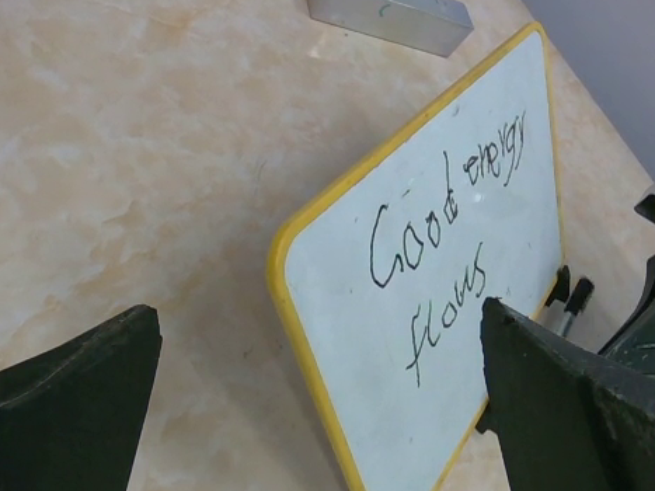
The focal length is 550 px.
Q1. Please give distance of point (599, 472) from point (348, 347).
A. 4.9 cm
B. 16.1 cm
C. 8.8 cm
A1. B

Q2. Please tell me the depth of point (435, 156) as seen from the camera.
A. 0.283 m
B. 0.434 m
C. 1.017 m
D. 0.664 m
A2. A

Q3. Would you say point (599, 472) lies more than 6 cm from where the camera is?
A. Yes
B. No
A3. A

